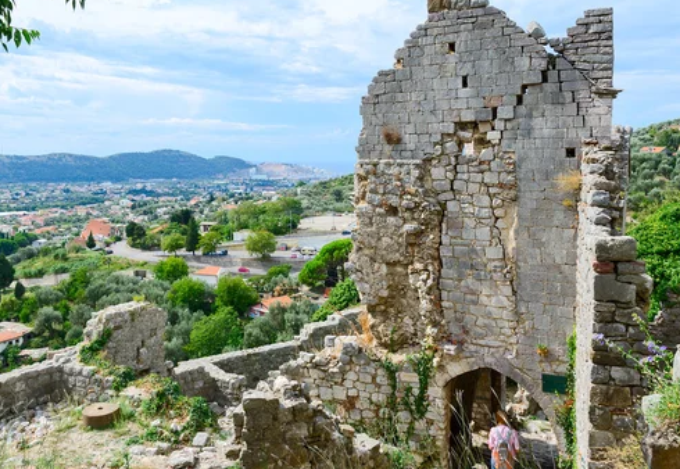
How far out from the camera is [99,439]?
772 centimetres

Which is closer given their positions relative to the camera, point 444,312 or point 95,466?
point 95,466

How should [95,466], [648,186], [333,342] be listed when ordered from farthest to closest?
[648,186] > [333,342] > [95,466]

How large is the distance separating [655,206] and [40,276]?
65.0 m

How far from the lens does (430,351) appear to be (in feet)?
30.7

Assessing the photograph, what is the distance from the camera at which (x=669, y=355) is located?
18.4ft

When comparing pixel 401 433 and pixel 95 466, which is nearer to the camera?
pixel 95 466

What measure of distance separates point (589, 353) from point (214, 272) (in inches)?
1956

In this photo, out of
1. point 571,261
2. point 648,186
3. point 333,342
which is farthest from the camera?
point 648,186

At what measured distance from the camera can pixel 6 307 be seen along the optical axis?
45.3 meters

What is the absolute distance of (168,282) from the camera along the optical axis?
46.6 metres

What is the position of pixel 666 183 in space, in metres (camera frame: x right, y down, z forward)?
(17.59, -2.71, 33.67)

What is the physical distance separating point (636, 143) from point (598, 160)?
48455 millimetres

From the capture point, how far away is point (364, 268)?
381 inches

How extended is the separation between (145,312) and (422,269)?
195 inches

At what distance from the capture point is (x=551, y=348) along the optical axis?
8.82 metres

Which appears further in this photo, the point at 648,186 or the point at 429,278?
the point at 648,186

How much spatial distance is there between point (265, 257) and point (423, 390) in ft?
188

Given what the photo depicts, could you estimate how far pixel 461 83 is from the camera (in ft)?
29.5

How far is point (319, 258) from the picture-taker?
4329 centimetres

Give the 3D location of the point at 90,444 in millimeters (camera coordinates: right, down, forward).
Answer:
(-3171, 2677, 7547)

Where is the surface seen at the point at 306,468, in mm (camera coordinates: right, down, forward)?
(-333, 2290, 5882)

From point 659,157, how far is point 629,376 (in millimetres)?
37935
